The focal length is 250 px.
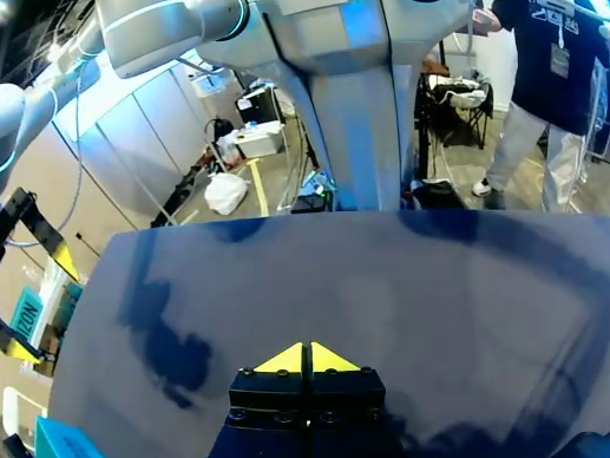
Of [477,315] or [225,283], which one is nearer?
[477,315]

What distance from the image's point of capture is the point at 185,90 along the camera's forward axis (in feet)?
7.489

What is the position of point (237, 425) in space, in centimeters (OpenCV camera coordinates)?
(-2.1, 6.0, 5.8)

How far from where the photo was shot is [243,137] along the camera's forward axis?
2.290 metres

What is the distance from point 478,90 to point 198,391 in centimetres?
219.8

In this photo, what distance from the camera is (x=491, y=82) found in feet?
3.960

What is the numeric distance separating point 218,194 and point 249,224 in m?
1.435

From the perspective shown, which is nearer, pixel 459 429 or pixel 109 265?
pixel 459 429

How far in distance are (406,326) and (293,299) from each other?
181 millimetres

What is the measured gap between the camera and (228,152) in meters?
2.331

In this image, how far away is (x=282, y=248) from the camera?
466 mm

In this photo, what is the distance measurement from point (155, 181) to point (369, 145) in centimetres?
215.6

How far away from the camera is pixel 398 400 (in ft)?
0.794

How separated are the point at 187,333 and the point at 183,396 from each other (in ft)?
0.392

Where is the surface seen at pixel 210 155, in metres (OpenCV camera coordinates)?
(-1.040, -0.830, 2.546)

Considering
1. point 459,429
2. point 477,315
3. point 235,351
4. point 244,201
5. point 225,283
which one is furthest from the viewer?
point 244,201

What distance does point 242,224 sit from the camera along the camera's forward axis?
0.545 meters

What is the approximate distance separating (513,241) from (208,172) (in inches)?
103.91

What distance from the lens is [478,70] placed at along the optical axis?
1.352 metres

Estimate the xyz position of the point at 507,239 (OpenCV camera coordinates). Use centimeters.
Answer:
(35.9, 0.9, 33.4)

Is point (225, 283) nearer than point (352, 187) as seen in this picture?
Yes

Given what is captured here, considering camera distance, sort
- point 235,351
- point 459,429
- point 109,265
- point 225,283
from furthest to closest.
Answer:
point 109,265 > point 225,283 > point 235,351 > point 459,429

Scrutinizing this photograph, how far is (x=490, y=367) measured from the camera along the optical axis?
223 mm
